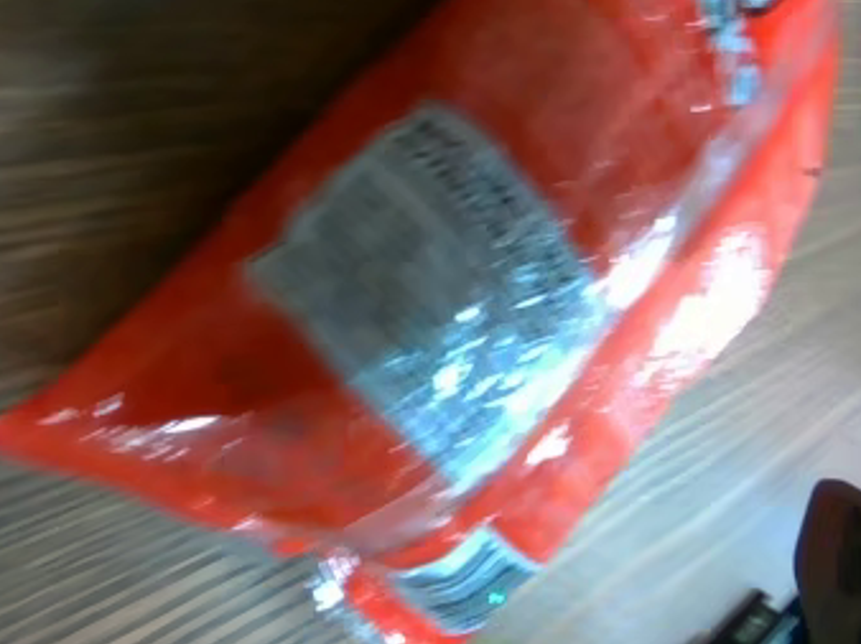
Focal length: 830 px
<question>To aim at the bag at (380, 388), where should the TCP go, across and up or down?</question>
<answer>To aim the arm at the bag at (380, 388), jog it 0.0 cm to the right and 1.5 cm up.</answer>
<question>By how much should the gripper move forward to bring its tips level with the bag at (380, 388)?</question>
<answer>The approach depth from the fingertips to the bag at (380, 388) is about 0.6 cm.</answer>
<question>In camera terms, does the TCP go up or down to point at the white printed label at (426, 278)?</question>
<answer>To aim directly at the white printed label at (426, 278), the end effector must shift, in its own camera frame, up.</answer>
<question>What is the forward (approach-axis) distance from the jaw tips to the white printed label at (426, 278)?</question>
<answer>The gripper's remaining advance to be level with the white printed label at (426, 278) is 1.0 cm.</answer>
